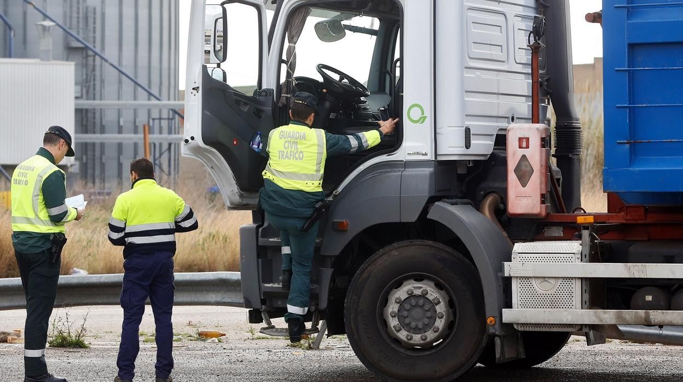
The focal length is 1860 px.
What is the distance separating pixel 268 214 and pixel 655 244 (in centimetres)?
264

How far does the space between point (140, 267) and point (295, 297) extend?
1.06 m

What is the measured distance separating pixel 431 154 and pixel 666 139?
1848 mm

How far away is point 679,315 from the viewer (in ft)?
35.2

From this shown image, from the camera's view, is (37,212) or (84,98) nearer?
(37,212)

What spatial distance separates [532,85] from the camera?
12.3m

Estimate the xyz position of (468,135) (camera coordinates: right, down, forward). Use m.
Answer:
(0.82, -0.35, 11.97)

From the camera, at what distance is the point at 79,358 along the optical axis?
49.0 ft

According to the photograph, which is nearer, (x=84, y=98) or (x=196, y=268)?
(x=196, y=268)

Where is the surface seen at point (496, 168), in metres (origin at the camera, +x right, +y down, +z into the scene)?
(1.04, -0.15, 12.48)

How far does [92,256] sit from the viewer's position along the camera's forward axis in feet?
74.5

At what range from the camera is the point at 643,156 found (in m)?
10.8

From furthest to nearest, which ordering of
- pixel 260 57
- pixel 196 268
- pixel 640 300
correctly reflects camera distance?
1. pixel 196 268
2. pixel 260 57
3. pixel 640 300

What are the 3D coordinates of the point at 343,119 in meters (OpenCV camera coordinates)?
(0.02, -0.51, 13.16)

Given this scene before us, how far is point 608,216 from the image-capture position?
37.8 feet

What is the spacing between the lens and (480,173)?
12.6m

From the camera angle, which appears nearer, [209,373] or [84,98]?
[209,373]

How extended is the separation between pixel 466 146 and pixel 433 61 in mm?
594

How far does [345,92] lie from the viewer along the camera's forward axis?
1289 cm

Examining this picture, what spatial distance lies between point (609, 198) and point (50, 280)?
3825 mm

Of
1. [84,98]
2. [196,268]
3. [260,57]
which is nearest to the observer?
[260,57]

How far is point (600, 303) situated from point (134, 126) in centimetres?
4235

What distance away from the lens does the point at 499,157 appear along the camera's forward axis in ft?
40.9
